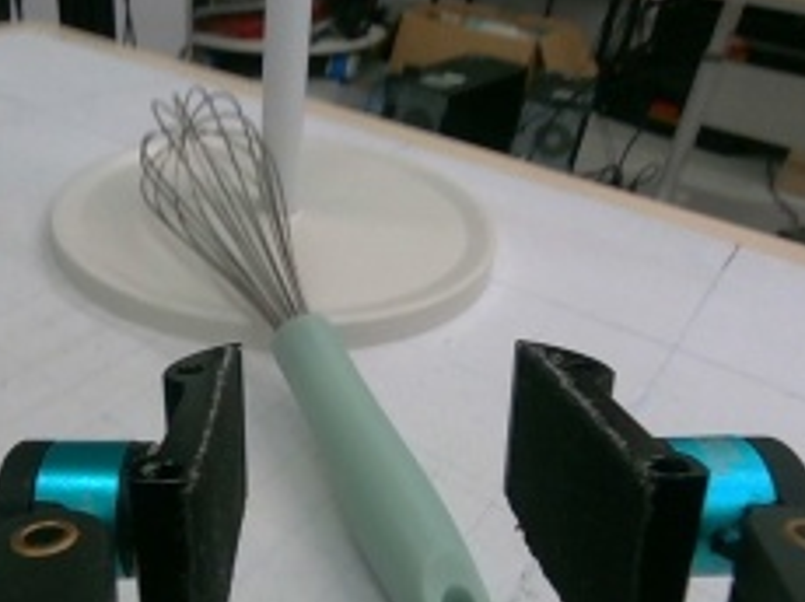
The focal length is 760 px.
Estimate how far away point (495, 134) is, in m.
1.81
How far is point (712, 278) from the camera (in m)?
0.36
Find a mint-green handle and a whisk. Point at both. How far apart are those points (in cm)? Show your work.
Mint-green handle: at (400, 526), depth ≈ 19.3 cm
Whisk: at (211, 176), depth ≈ 39.1 cm
Offset in the image plane ≈ 15.7 cm
Depth offset = 39.1 − 19.3 = 19.8 cm
Straight-line distance = √(offset in the image plane² + depth offset²) = √(15.7² + 19.8²) = 25.3 cm
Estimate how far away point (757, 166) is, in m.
2.41
